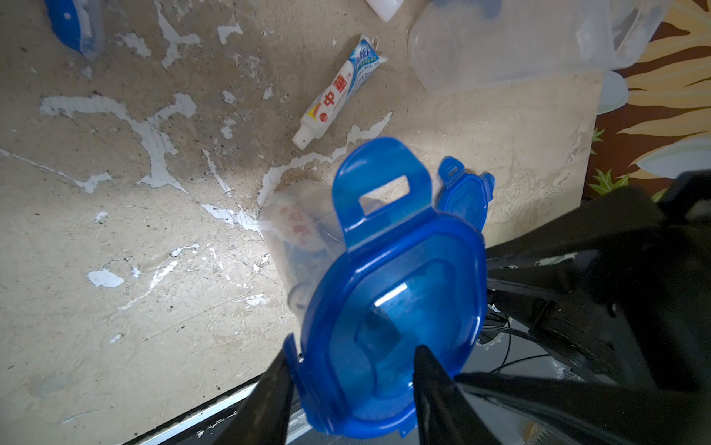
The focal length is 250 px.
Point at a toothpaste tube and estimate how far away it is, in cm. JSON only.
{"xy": [364, 61], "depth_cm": 19.6}
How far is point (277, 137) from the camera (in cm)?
19.2
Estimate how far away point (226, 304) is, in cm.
20.5
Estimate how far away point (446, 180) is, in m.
0.276
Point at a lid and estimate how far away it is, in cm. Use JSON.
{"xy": [401, 292], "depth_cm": 8.4}
